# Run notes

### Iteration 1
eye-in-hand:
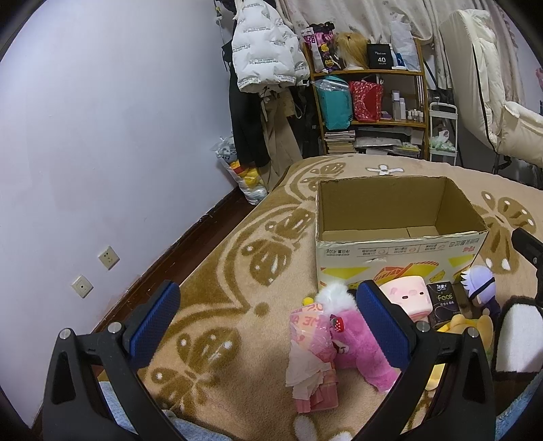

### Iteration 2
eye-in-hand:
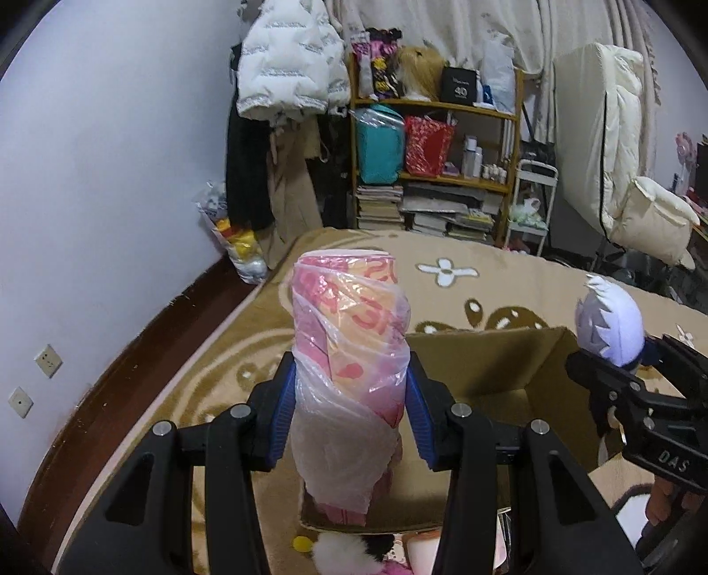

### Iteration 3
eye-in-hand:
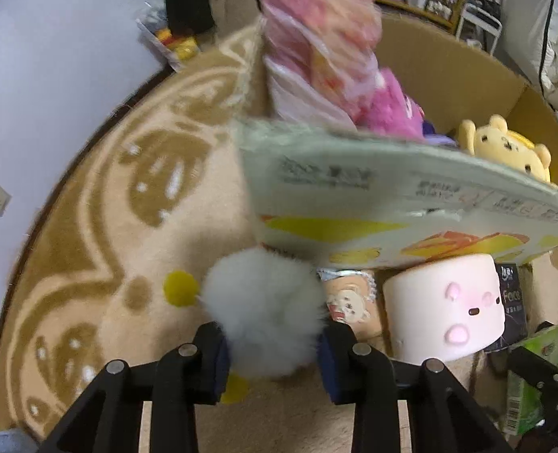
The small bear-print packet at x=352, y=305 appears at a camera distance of 5.3 inches.
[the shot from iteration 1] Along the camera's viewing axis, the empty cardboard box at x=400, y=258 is 8.1 inches out.
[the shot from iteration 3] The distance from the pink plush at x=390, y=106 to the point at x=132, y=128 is 10.0 inches.
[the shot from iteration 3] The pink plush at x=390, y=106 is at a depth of 4.6 inches.
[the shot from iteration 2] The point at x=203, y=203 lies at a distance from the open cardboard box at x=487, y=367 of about 42.7 inches.
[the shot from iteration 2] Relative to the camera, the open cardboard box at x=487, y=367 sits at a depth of 9.3 inches.
